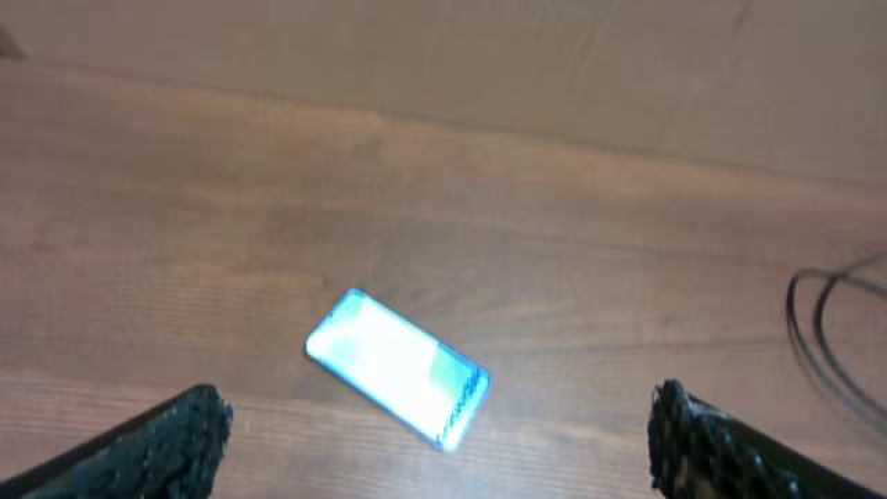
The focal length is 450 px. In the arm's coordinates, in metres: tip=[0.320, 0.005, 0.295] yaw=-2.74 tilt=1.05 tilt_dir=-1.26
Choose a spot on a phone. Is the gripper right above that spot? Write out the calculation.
Phone: pixel (390, 359)
Spot straight below the gripper: below the image
Error right in the image ≈ -0.001 m
Error up in the image ≈ 0.116 m
Image right, in the arm's axes = (cos(yaw), sin(yaw)) = (cos(-2.74), sin(-2.74)) = (-0.920, -0.391)
Image up, in the arm's axes = (-sin(yaw), cos(yaw)) = (0.391, -0.920)
Move = error right × image right + error up × image up = -0.001 × (-0.920, -0.391) + 0.116 × (0.391, -0.920) = (0.046, -0.106) m
New position = tip + move = (0.320, 0.005) + (0.046, -0.106) = (0.366, -0.101) m
Distance to move = √(0.046² + (-0.106)²) = 0.116 m
Lined up (within 0.02 m)? 0.116 ≥ 0.02, so no
